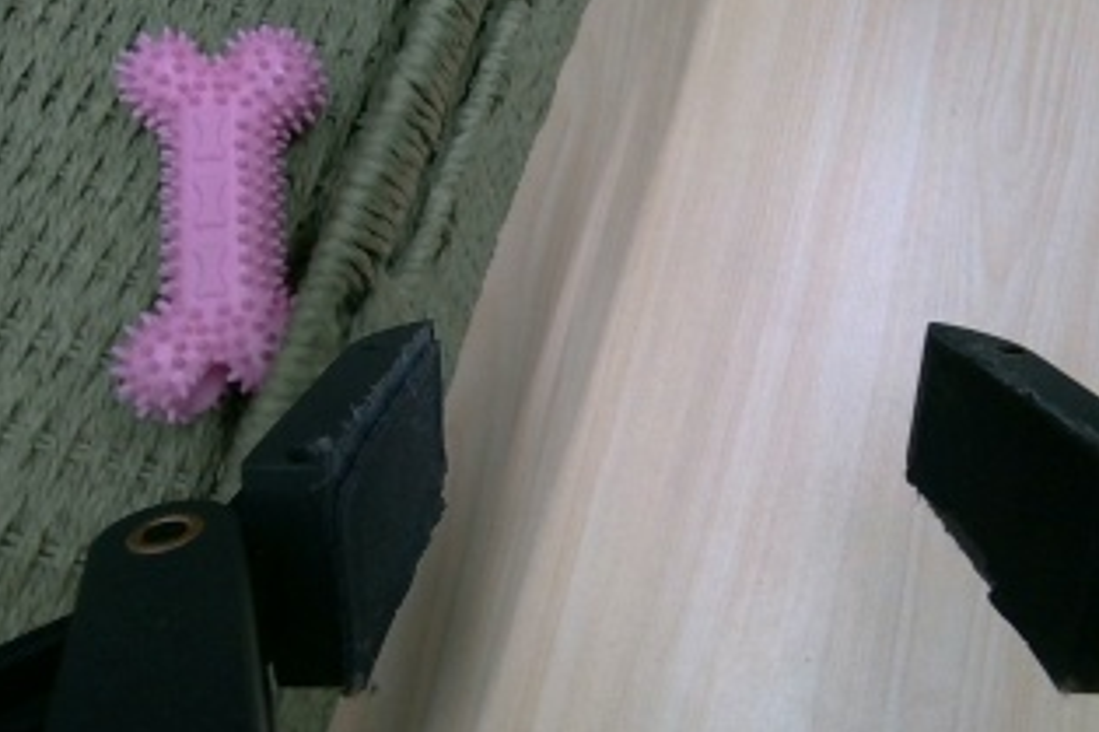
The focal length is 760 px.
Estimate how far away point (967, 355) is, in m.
0.090
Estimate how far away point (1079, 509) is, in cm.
7.2
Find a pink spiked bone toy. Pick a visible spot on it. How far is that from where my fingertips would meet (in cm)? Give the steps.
Where the fingertips would meet: pixel (677, 376), depth ≈ 11.4 cm
Pink spiked bone toy: pixel (222, 106), depth ≈ 22.0 cm
Forward = object depth − fingertip depth = 22.0 − 11.4 = 10.6 cm
Right of the fingertips ≈ -12.3 cm
Down from the fingertips ≈ -7.1 cm
Total distance = √(forward² + right² + down²) = √(10.6² + (-12.3)² + (-7.1)²) = 17.7 cm
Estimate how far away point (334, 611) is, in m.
0.071
